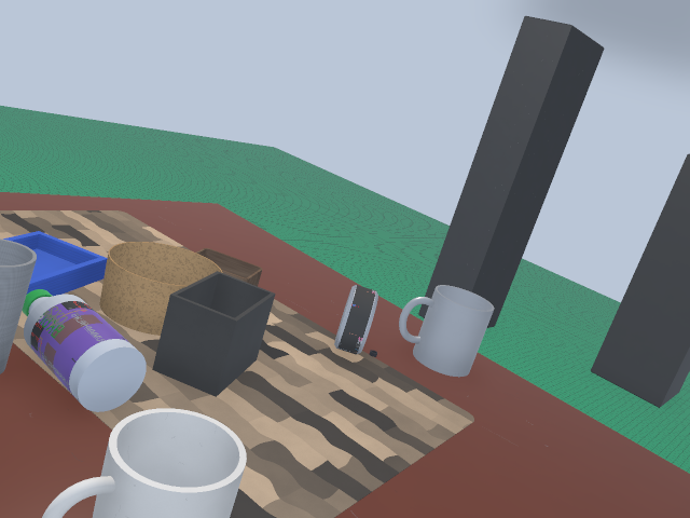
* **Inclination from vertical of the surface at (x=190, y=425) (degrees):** 0 degrees
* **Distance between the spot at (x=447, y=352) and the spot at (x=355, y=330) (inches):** 5.6 inches
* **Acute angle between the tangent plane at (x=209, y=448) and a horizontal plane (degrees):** 90 degrees
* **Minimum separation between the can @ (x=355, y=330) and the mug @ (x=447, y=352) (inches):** 1.6 inches
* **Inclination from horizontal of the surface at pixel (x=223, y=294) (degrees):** 90 degrees
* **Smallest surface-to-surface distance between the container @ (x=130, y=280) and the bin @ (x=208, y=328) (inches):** 0.3 inches
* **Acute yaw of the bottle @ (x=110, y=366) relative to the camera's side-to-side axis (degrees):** 42 degrees
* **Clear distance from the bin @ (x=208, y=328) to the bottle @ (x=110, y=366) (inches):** 1.7 inches
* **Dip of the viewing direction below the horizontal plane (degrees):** 16 degrees
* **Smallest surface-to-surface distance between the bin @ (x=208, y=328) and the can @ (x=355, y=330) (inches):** 4.2 inches
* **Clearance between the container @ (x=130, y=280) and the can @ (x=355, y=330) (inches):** 6.0 inches
